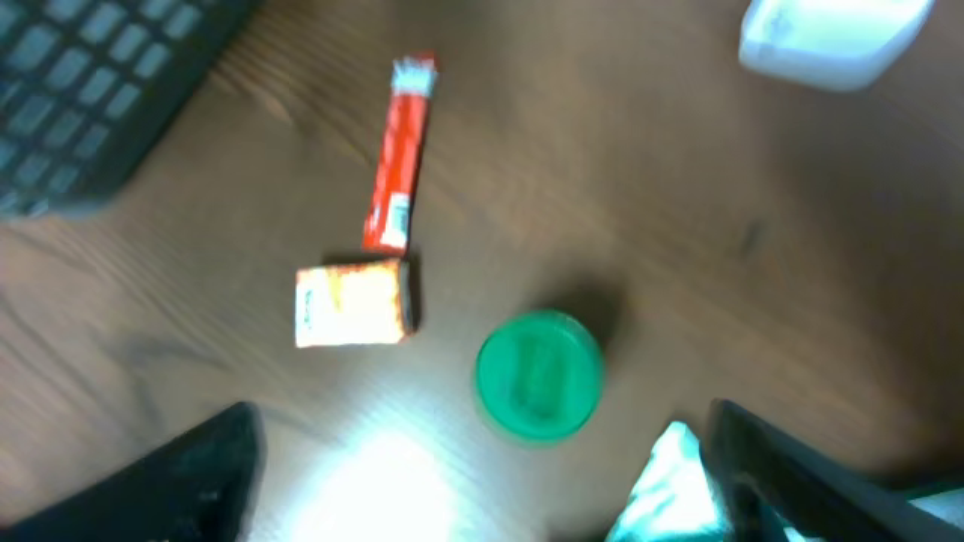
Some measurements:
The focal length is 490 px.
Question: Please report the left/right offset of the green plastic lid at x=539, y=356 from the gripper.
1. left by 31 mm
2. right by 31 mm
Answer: 2

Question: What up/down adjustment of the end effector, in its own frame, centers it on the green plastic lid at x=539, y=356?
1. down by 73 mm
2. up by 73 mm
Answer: 1

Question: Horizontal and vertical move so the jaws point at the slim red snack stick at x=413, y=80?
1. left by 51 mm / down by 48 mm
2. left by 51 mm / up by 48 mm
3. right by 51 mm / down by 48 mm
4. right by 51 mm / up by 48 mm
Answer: 2

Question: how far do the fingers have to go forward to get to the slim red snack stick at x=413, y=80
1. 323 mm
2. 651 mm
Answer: 1

